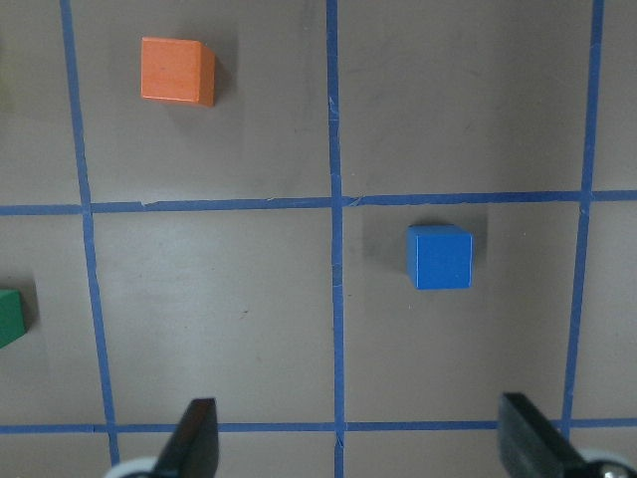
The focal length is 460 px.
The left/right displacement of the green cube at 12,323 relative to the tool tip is 32.0 centimeters left.
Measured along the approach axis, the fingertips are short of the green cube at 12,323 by 29.4 centimeters.
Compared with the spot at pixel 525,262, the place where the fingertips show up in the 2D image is lower.
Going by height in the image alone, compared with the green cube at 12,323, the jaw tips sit lower.
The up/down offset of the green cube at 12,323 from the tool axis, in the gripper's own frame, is 5.3 centimeters down.
